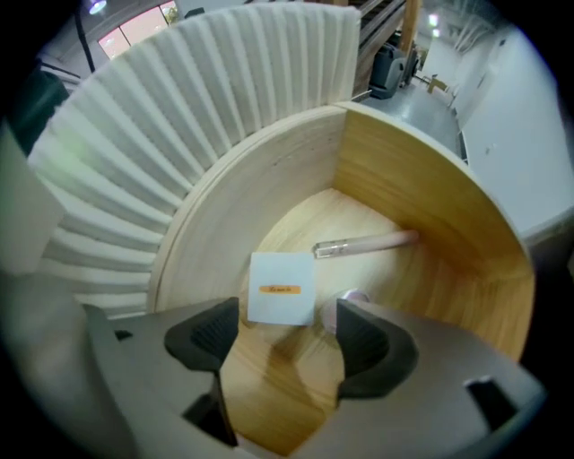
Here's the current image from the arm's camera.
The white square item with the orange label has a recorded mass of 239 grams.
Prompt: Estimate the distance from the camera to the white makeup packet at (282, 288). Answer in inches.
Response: Looking through the camera, the white makeup packet at (282, 288) is about 5.1 inches away.

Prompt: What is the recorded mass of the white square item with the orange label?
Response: The recorded mass of the white square item is 239 grams.

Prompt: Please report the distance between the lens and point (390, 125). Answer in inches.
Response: In camera coordinates, point (390, 125) has a depth of 2.6 inches.

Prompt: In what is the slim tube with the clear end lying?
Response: The slim tube is lying in the rounded wooden container.

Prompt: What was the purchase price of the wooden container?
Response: The photo cannot show this.

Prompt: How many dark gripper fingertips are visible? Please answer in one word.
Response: Two

